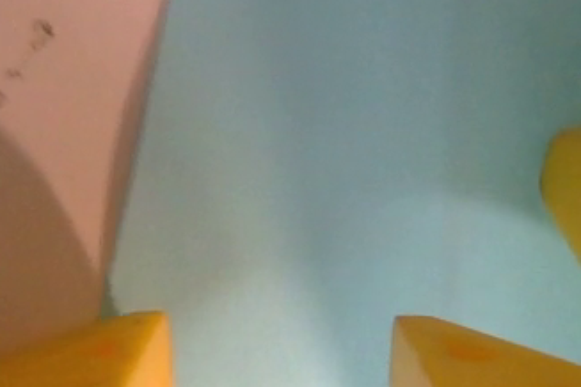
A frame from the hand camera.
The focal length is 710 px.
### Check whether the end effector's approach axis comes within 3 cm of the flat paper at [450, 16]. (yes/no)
No.

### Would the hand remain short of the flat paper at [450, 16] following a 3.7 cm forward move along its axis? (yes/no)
Yes.

